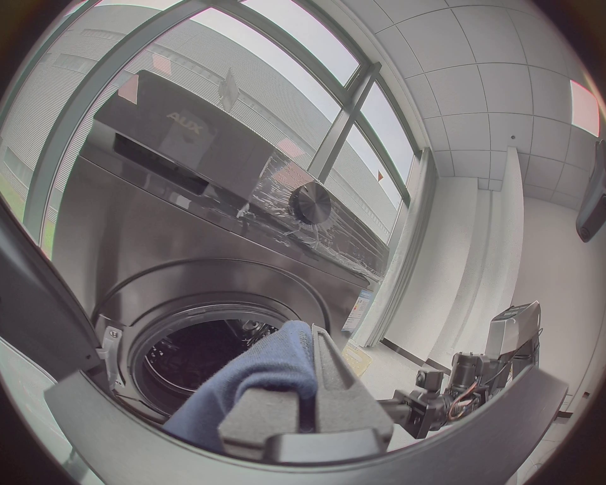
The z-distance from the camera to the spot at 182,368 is 30.9 centimetres.
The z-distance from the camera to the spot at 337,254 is 27.2 centimetres.
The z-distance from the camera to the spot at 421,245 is 210.8 centimetres.
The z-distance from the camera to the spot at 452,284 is 168.3 centimetres.
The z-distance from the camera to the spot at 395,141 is 167.2 centimetres.
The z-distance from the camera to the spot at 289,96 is 91.5 centimetres.
